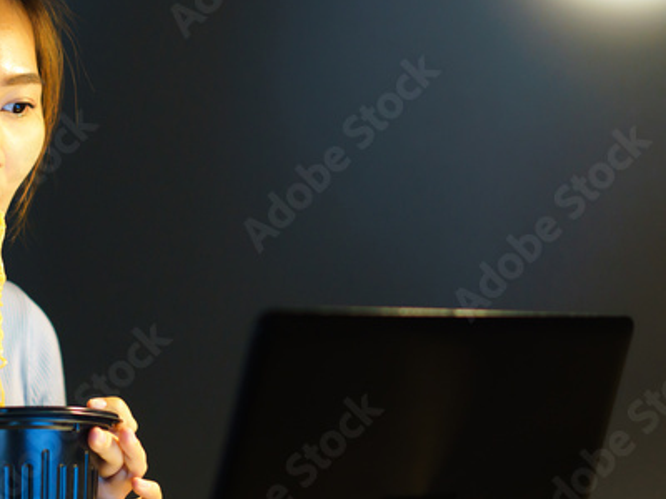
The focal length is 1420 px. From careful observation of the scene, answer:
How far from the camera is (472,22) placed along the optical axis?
193 centimetres

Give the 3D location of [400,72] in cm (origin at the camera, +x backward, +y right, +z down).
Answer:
(-198, 9, -25)

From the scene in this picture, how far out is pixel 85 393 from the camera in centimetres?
226

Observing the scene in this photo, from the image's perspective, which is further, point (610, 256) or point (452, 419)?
point (610, 256)

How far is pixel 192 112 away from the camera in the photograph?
217cm

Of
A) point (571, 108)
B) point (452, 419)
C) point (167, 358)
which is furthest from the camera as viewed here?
point (167, 358)

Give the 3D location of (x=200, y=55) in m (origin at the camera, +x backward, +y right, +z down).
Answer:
(-2.15, -0.20, -0.30)

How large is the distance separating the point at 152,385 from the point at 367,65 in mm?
602

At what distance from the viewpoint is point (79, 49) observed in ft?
7.48

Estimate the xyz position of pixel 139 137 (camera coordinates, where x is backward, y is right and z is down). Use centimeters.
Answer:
(-223, -31, -18)

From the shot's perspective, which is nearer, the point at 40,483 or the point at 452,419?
the point at 452,419

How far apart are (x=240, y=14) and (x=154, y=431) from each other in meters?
0.65

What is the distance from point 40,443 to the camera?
1.07 m

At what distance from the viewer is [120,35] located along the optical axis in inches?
88.4

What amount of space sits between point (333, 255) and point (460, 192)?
21cm

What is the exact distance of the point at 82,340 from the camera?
2272mm

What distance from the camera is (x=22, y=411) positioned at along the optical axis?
3.45 feet

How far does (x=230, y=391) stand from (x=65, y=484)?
102 cm

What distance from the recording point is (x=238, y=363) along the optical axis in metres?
2.09

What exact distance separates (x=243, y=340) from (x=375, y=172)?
32 centimetres

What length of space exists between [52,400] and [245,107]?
1.78 feet

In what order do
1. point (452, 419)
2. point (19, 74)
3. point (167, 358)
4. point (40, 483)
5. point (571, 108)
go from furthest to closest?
point (167, 358) > point (571, 108) > point (19, 74) > point (40, 483) > point (452, 419)

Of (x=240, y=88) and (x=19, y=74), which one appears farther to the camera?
(x=240, y=88)
